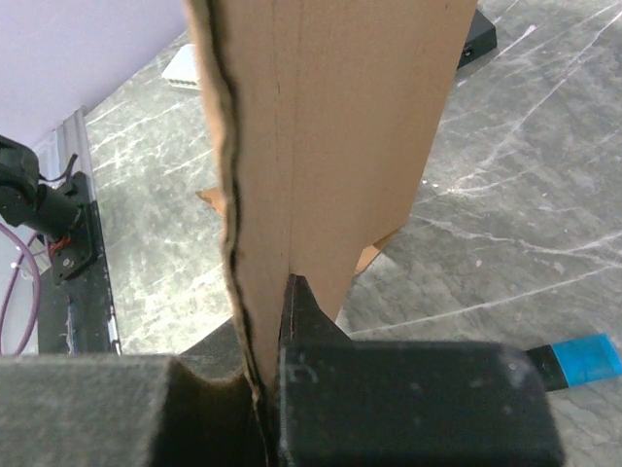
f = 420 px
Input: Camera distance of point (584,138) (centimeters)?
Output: 34.0 cm.
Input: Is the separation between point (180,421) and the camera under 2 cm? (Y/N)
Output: N.
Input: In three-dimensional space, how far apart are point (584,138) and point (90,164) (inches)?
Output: 26.5 in.
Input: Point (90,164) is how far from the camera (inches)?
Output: 26.7 in.
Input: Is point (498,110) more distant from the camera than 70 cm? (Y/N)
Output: N.
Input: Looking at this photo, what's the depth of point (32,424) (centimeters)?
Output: 3.0 cm.
